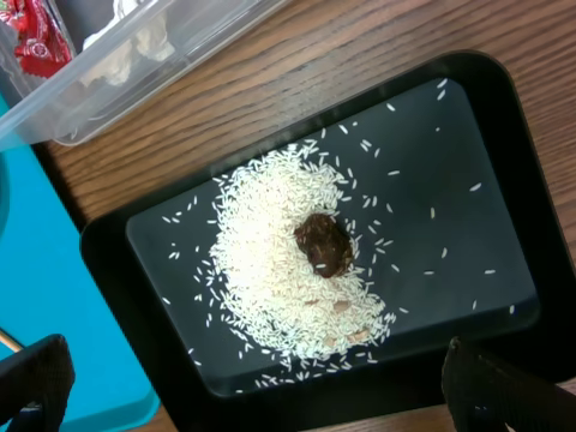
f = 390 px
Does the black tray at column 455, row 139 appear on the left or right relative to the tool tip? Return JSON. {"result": "right"}
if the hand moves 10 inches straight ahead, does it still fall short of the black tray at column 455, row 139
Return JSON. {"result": false}
